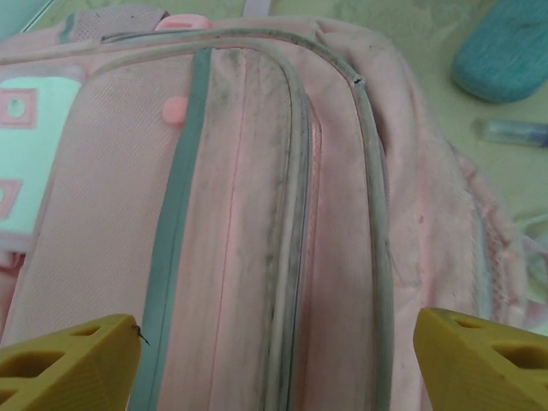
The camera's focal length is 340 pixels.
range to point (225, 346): 11.9 centimeters
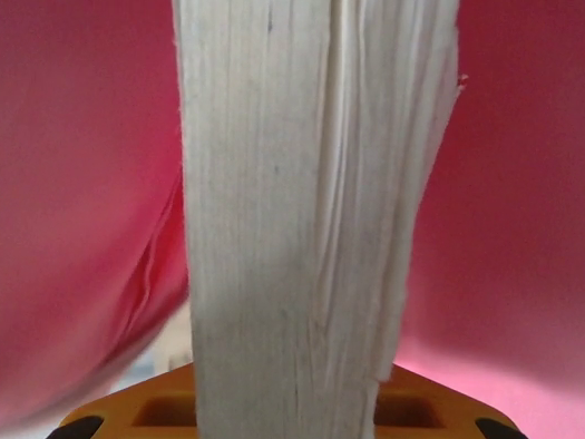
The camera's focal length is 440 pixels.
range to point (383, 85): 4.9 centimeters
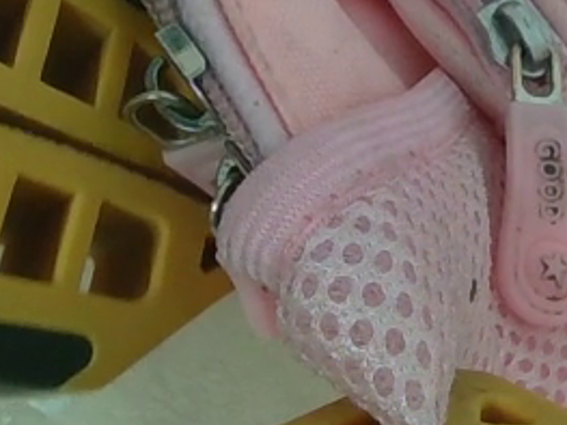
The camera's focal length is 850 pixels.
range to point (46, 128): 10.1 centimeters
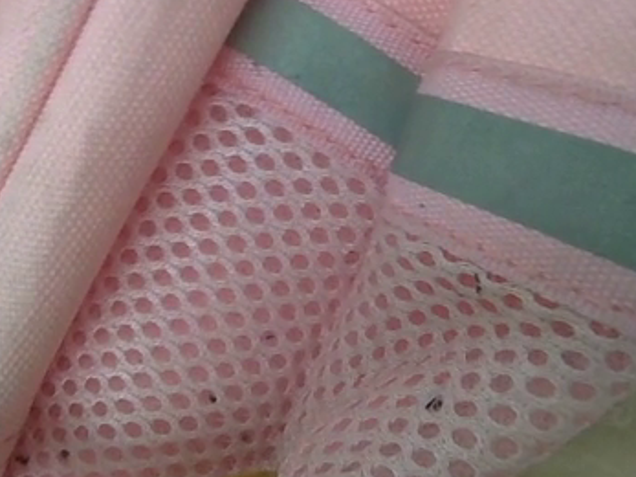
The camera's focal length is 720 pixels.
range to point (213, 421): 10.5 centimeters
